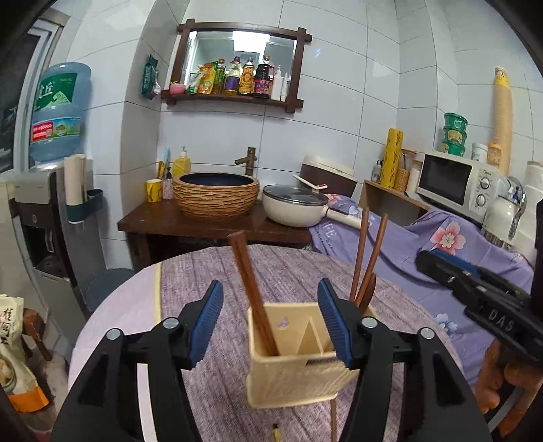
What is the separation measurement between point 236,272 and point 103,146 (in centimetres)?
74.7

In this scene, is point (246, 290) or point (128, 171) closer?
point (246, 290)

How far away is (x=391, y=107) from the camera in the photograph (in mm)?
1063

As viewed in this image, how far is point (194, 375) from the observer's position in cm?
24.0

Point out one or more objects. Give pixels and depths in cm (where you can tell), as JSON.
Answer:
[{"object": "cream utensil holder", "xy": [292, 374], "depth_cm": 16.3}, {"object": "water dispenser", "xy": [44, 211]}, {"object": "microwave", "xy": [455, 184]}, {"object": "woven basin", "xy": [216, 197], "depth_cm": 72.9}, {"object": "white pot", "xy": [295, 207], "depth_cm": 77.2}]

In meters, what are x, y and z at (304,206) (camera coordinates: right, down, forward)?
(0.124, -0.084, 0.768)

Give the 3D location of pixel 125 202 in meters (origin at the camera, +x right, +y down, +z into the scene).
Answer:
(-0.627, -0.113, 0.735)

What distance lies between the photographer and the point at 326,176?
0.95 meters

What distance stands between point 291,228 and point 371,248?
0.33 metres

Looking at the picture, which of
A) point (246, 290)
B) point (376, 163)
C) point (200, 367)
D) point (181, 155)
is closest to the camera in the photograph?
point (246, 290)

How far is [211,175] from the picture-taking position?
39.81 inches

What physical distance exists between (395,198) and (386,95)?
2.331ft

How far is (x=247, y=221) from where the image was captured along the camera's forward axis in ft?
2.74

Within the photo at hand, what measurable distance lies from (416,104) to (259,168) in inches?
43.18

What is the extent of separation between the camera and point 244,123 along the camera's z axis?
1023mm

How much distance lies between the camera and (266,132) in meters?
1.06

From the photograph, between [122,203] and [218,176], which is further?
[218,176]

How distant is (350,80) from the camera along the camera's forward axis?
0.98 metres
